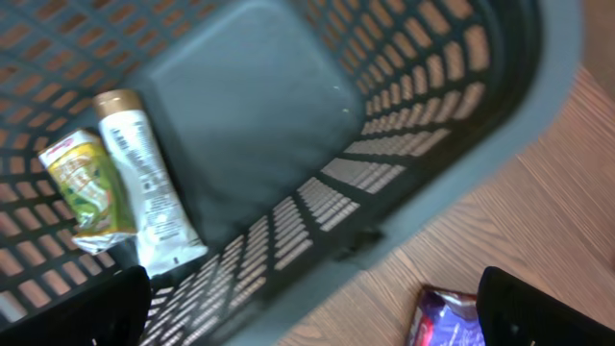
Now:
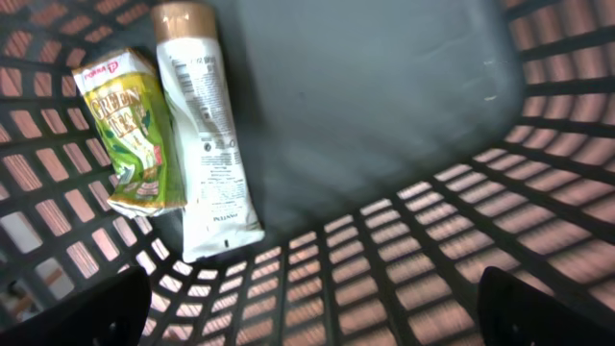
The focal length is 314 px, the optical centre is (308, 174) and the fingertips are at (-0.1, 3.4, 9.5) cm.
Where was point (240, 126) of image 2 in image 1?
[171, 168]
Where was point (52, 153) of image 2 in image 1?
[26, 210]
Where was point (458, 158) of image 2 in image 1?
[335, 154]
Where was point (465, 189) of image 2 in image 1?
[344, 175]
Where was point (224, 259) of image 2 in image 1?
[177, 277]
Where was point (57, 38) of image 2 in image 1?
[26, 131]
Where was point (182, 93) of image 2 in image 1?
[121, 150]
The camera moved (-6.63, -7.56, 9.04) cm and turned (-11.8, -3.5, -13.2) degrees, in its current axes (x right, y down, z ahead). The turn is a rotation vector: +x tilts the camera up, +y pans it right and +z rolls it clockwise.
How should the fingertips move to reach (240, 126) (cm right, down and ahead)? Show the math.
Same point in image 1: (171, 168)
Lens distortion: small
Corrected for the turn = (171, 168) rotated by (11.8, 3.5, 13.2) degrees = (201, 74)
Parallax in y = 74 − 126 = -52 px
Pixels from centre = 74 − 174 = -100 px
Depth = (focal length × move down − pixels from centre × move ahead) ÷ parallax = (314 × (-7.56) − (-100) × 9.04) ÷ (-52) = (-2373.84 − (-904)) ÷ (-52) = -1469.84 ÷ (-52) = 28.3 cm
Right of the camera = (x − centre x) × depth ÷ focal length = (240 − 308) × 28.3 ÷ 314 = -6.1 cm
Down from the camera = (y − centre y) × depth ÷ focal length = (126 − 174) × 28.3 ÷ 314 = -4.3 cm
From the fingertips = (right, down, depth) − fingertips = (-6.1, -4.3, 28.3) − (-0.1, 3.4, 9.5) = (-6.0, -7.7, 18.8) cm
Would the fingertips close on that exact spot? no
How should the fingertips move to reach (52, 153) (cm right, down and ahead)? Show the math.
Same point in image 1: (26, 210)
Lens distortion: small
Corrected for the turn = (26, 210) rotated by (11.8, 3.5, 13.2) degrees = (61, 84)
Parallax in y = 84 − 153 = -69 px
Pixels from centre = 84 − 174 = -90 px
Depth = (focal length × move down − pixels from centre × move ahead) ÷ parallax = (314 × (-7.56) − (-90) × 9.04) ÷ (-69) = (-2373.84 − (-813.6)) ÷ (-69) = -1560.24 ÷ (-69) = 22.6 cm
Right of the camera ≈ -18.7 cm
Down from the camera ≈ -1.5 cm
From the fingertips = (right, down, depth) − fingertips = (-18.7, -1.5, 22.6) − (-0.1, 3.4, 9.5) = (-18.6, -4.9, 13.1) cm
Would the fingertips close on that exact spot? no
